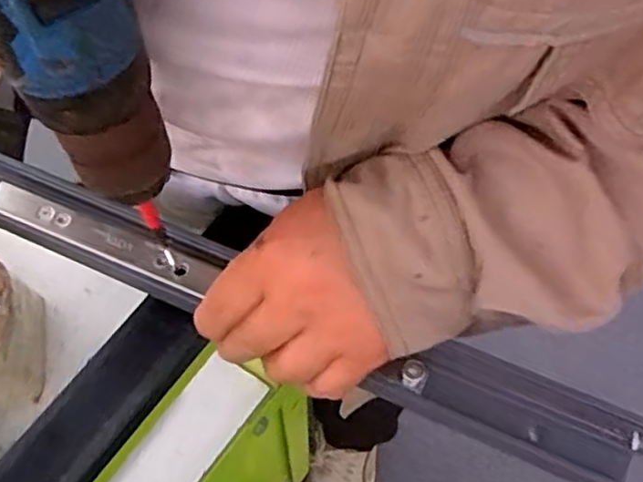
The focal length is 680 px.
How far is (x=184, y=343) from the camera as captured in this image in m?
0.376

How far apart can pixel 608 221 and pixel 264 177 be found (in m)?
0.154

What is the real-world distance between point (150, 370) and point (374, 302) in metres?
0.147

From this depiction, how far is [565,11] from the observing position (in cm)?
17.7

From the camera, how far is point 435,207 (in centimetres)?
29.3

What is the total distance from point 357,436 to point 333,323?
87.8 cm

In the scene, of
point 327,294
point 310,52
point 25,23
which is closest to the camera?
point 25,23

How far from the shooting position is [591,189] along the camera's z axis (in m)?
0.279

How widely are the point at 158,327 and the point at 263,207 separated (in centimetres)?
9.2

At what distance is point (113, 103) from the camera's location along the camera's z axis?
231 millimetres

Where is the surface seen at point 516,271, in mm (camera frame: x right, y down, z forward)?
(83, 13, 297)

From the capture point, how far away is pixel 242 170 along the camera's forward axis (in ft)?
1.083

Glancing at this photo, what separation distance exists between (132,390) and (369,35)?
0.248 meters

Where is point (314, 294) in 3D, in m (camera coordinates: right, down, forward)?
(-0.003, 0.023, 0.291)

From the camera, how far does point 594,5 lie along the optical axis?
0.176 metres

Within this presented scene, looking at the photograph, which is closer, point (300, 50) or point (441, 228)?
point (300, 50)

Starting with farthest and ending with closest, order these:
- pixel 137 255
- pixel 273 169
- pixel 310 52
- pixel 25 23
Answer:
pixel 137 255 > pixel 273 169 > pixel 310 52 > pixel 25 23

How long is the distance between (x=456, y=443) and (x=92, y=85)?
112.6 cm

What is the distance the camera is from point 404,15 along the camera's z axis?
186mm

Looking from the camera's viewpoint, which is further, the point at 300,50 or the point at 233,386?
the point at 233,386

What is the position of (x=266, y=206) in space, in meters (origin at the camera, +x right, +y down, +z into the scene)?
(-0.031, -0.019, 0.383)

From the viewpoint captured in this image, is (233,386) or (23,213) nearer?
(23,213)

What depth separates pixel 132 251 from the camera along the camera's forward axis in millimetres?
362
